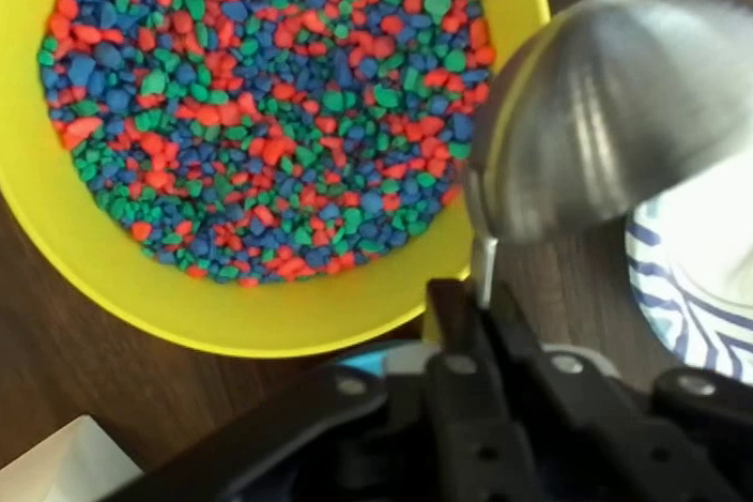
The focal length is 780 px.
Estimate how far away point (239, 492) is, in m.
0.096
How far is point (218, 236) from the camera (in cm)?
27.9
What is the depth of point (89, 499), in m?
0.313
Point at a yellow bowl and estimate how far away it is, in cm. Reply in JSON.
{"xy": [287, 318], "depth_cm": 27.6}
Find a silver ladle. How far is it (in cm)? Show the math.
Pixel: (676, 64)
Edge pixels: (556, 17), (660, 192)
Size in pixels = sqrt((660 - 556)^2 + (192 - 17)^2) = 204 px
True size: about 3.4 cm
Distance = focal length * true size / size in pixels = 780 * 3.4 / 204 = 13.0 cm
